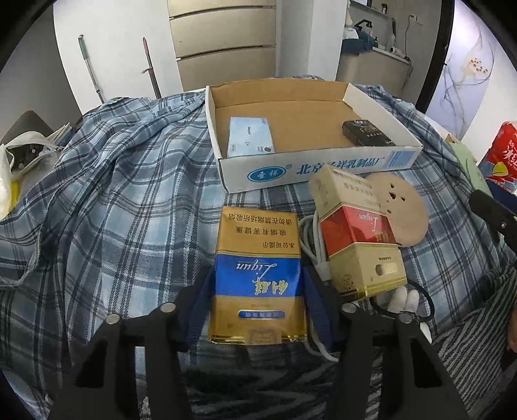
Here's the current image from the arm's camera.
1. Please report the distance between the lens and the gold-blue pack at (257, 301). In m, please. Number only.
0.102
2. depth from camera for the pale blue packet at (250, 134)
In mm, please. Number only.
177
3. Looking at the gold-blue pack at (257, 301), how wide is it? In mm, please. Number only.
49
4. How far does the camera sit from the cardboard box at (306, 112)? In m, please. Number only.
0.256
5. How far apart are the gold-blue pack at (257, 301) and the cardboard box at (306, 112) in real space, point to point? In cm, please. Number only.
26.1
